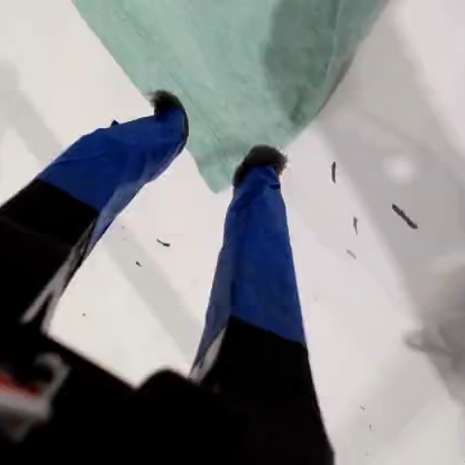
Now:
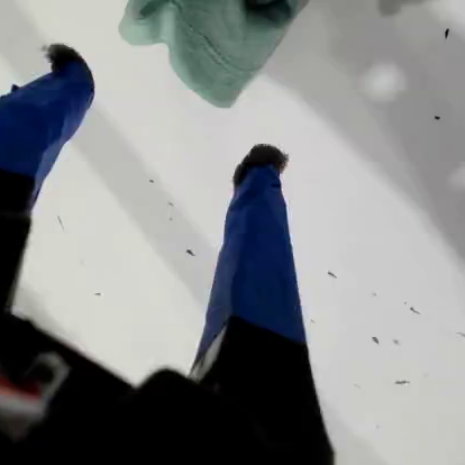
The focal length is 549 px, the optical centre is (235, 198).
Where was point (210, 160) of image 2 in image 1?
[153, 184]
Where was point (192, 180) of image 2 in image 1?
[144, 202]
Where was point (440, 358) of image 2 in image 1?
[310, 323]
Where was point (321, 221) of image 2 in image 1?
[221, 220]
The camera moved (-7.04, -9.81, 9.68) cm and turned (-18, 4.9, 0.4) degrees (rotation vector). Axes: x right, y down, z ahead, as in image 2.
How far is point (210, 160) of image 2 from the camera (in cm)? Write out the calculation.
Same point in image 1: (153, 184)
Lens distortion: small
With the camera's turn undone = (153, 184) rotated by (18, -4.9, -0.4) degrees = (97, 3)
Parallax in y = 3 − 160 = -157 px
Pixels from centre = 3 − 198 = -195 px
Depth = (focal length × move down − pixels from centre × move ahead) ÷ parallax = (549 × (-9.81) − (-195) × 9.68) ÷ (-157) = (-5385.69 − (-1887.6)) ÷ (-157) = -3498.09 ÷ (-157) = 22.3 cm
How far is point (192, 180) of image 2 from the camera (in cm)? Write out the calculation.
Same point in image 1: (144, 202)
Lens distortion: small
With the camera's turn undone = (144, 202) rotated by (18, -4.9, -0.4) degrees = (88, 23)
Parallax in y = 23 − 180 = -157 px
Pixels from centre = 23 − 198 = -175 px
Depth = (focal length × move down − pixels from centre × move ahead) ÷ parallax = (549 × (-9.81) − (-175) × 9.68) ÷ (-157) = (-5385.69 − (-1694)) ÷ (-157) = -3691.69 ÷ (-157) = 23.5 cm
